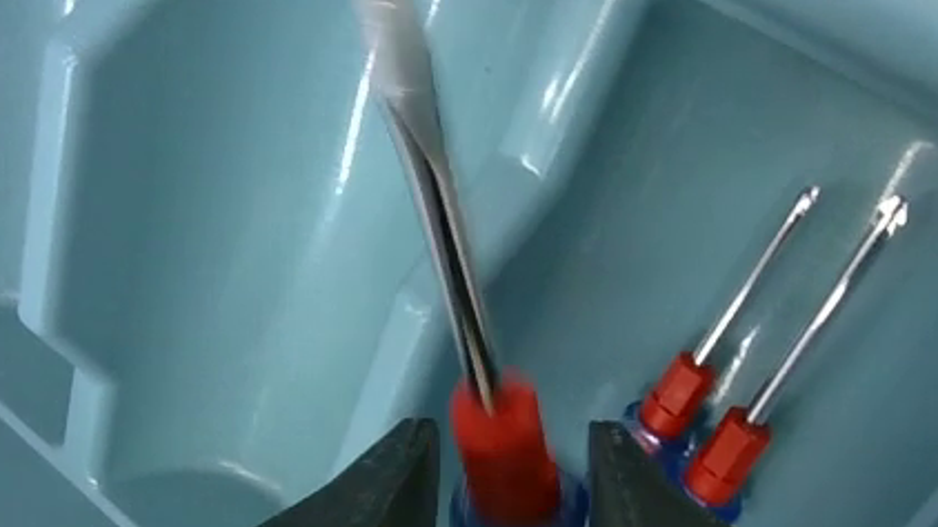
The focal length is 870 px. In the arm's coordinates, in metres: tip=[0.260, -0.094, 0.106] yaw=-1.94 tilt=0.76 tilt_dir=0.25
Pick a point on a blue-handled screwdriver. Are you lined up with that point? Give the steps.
Blue-handled screwdriver: at (494, 441)
Spot straight below the gripper: (509, 436)
Error right in the image ~ -0.002 m
Error up in the image ~ -0.001 m
Image right, in the arm's axes = (cos(yaw), sin(yaw)) = (cos(-1.94), sin(-1.94)) = (-0.361, -0.933)
Image up, in the arm's axes = (-sin(yaw), cos(yaw)) = (0.933, -0.361)
Move = error right * image right + error up * image up = -0.002 * (-0.361, -0.933) + (-0.001) * (0.933, -0.361) = (0.000, 0.002) m
Goal = tip + move = (0.260, -0.094) + (0.000, 0.002) = (0.260, -0.092) m
Length of the move = sqrt(0.000**2 + 0.002**2) = 0.002 m
Lined up (within 0.02 m)? 0.002 < 0.02, so yes
